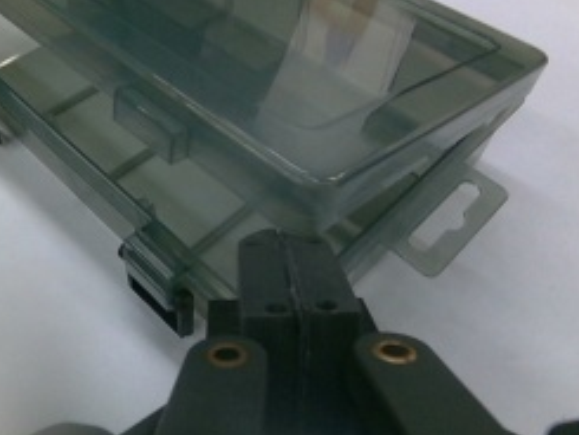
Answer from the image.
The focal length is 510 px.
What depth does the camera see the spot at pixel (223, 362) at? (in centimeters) 6.9 cm.
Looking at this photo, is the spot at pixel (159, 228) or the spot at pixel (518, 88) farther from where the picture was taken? The spot at pixel (518, 88).
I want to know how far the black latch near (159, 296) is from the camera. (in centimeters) 13.9 cm.
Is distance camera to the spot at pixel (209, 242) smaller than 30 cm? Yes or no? Yes.
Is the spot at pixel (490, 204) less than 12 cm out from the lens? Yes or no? No.
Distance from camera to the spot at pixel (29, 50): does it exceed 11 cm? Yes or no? Yes.
